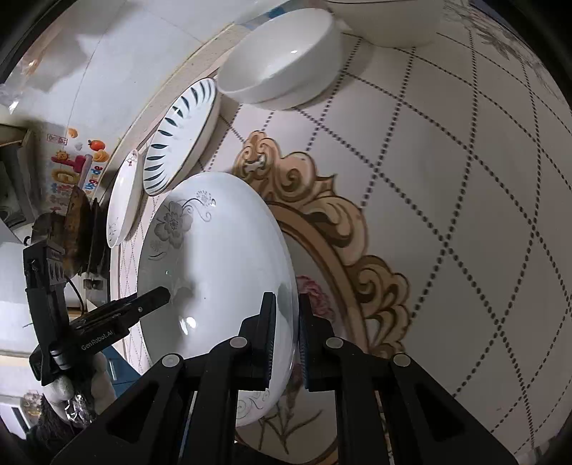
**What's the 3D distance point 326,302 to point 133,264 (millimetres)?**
346 millimetres

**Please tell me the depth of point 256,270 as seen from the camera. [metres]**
0.143 metres

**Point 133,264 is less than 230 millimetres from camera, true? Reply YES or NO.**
NO

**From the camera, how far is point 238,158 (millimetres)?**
195 millimetres

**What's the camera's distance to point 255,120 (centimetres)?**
19.1 centimetres

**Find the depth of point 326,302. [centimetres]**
13.3 centimetres

